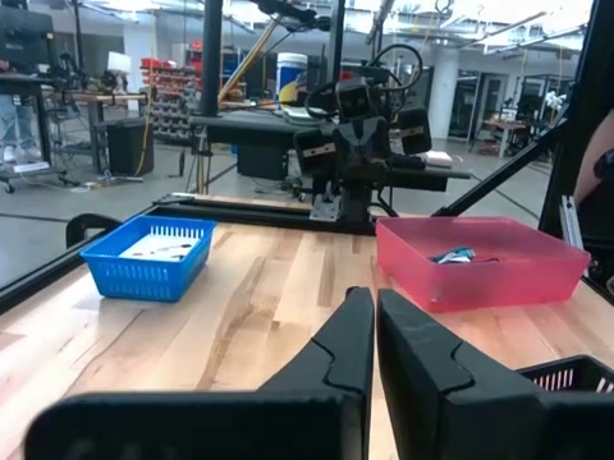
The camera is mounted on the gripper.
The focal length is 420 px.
* **point x=322, y=364 observed depth:** 6 centimetres.
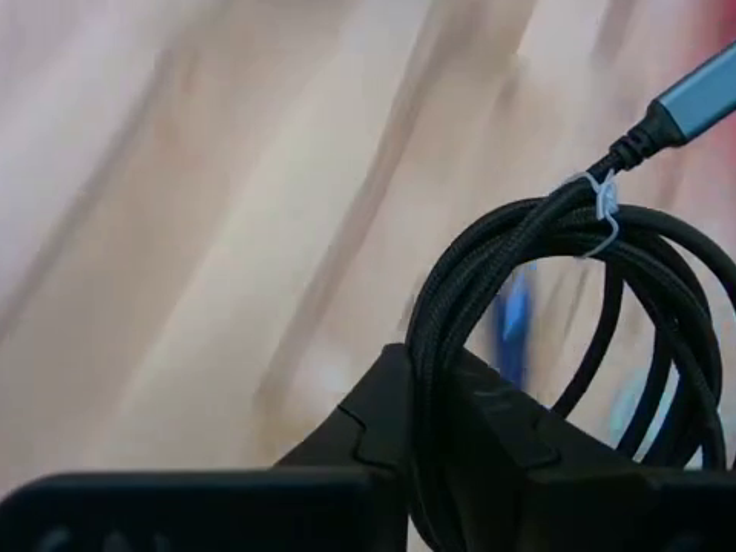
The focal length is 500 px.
* **point x=218, y=333 observed depth:** 21 centimetres.
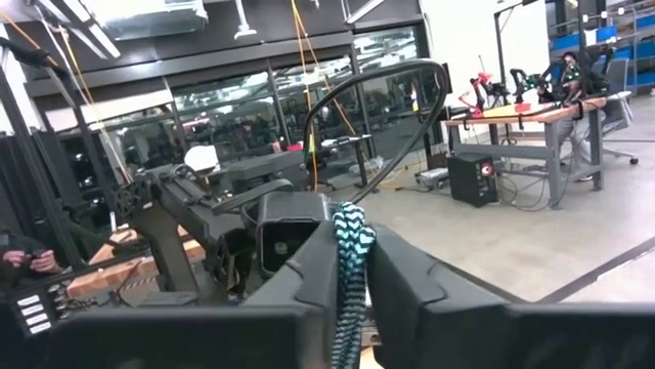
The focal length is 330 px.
* **point x=592, y=17 observed depth:** 502 centimetres.
